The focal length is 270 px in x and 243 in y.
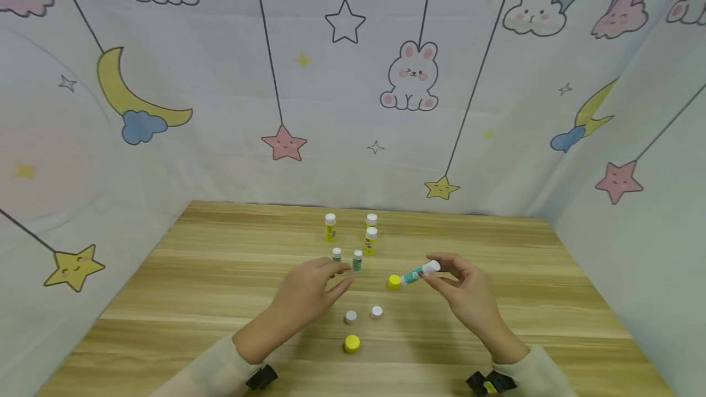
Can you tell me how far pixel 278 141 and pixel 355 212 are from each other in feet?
0.964

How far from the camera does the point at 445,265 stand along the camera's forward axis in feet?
1.474

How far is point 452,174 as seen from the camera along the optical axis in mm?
670

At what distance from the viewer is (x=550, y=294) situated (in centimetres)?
57.1

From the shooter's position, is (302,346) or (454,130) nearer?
(302,346)

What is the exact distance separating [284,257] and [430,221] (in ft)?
1.292

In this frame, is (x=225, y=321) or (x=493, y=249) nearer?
(x=225, y=321)

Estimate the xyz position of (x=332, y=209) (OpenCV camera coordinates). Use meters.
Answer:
(-0.072, 0.034, 0.758)

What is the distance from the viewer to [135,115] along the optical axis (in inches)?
21.67

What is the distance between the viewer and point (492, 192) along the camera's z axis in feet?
2.310

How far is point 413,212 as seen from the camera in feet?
2.519

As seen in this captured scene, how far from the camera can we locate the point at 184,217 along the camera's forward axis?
68.9 centimetres

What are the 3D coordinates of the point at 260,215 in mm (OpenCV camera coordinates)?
(-255, 50, 709)

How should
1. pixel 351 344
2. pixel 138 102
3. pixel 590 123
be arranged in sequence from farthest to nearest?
pixel 590 123 > pixel 138 102 > pixel 351 344

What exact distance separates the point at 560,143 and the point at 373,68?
462mm

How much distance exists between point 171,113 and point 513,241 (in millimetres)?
865

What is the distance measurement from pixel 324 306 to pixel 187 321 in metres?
0.272

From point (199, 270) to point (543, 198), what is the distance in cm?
85.6

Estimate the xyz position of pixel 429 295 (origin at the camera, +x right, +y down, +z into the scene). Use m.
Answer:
(0.152, 0.229, 0.569)

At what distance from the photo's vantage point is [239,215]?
697mm

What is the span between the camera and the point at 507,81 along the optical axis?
0.518 m

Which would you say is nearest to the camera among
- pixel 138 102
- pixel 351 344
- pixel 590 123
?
pixel 351 344
